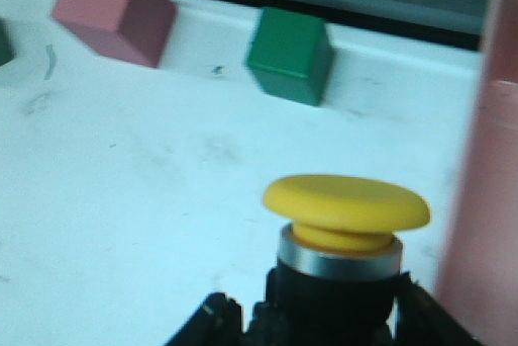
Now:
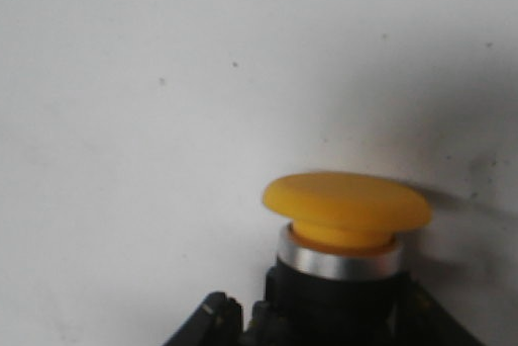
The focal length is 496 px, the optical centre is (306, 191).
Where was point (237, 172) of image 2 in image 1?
[132, 277]
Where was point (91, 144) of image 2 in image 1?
[82, 267]
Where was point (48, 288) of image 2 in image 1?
[52, 324]
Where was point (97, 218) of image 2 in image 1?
[78, 294]
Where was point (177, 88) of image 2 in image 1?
[116, 247]
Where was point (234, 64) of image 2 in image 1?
[136, 240]
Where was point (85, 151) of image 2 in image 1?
[79, 269]
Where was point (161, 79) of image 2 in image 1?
[111, 244]
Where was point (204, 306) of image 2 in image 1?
on the gripper
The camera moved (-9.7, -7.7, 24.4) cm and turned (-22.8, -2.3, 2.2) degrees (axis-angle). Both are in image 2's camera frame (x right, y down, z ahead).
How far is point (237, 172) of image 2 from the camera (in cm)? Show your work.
Match in image 1: (132, 277)
Lens distortion: small
With the camera's turn undone = (132, 277) rotated by (22.8, 2.3, -2.2) degrees = (152, 83)
Parallax in y = 83 − 172 = -89 px
Pixels from centre = 83 − 191 = -108 px
Depth = (focal length × move down − pixels from centre × move ahead) / parallax = (496 × (-7.7) − (-108) × 24.4) / (-89) = (-3819.2 − (-2635.2)) / (-89) = -1184 / (-89) = 13.3 cm
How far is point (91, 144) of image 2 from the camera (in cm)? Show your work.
Match in image 1: (82, 267)
Lens distortion: small
With the camera's turn undone = (82, 267) rotated by (22.8, 2.3, -2.2) degrees = (102, 75)
Parallax in y = 75 − 144 = -69 px
Pixels from centre = 75 − 191 = -116 px
Depth = (focal length × move down − pixels from centre × move ahead) / parallax = (496 × (-7.7) − (-116) × 24.4) / (-69) = (-3819.2 − (-2830.4)) / (-69) = -988.8 / (-69) = 14.3 cm
